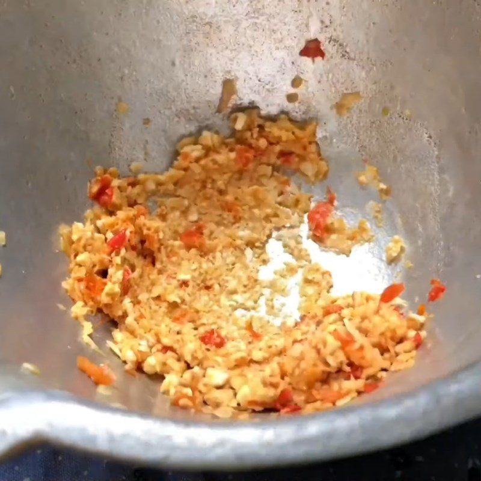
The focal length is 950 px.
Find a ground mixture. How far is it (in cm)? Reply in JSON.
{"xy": [217, 284], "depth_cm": 24.6}
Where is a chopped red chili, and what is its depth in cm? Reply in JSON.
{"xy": [320, 218], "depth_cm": 25.7}
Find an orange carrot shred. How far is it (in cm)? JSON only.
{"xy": [96, 371], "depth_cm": 21.1}
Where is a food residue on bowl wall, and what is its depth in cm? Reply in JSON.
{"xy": [226, 95], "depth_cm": 25.6}
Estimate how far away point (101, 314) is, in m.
0.23
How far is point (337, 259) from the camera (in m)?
0.25
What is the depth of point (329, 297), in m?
0.24
